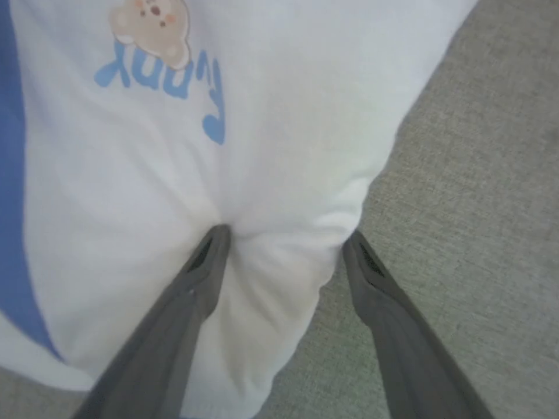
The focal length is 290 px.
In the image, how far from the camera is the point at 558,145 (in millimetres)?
92

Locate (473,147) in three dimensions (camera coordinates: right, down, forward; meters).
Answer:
(0.064, -0.020, 0.094)

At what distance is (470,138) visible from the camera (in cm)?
9.4

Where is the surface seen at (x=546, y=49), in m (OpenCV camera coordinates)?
(0.088, -0.053, 0.091)

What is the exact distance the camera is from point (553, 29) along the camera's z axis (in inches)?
3.60

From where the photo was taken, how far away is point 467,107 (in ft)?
0.308

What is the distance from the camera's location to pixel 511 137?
0.093 metres

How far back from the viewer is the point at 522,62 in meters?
0.092

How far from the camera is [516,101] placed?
0.092m

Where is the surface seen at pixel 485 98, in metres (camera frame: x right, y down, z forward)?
(0.068, -0.037, 0.093)

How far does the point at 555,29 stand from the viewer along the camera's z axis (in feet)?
0.300

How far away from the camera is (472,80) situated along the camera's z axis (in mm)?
93
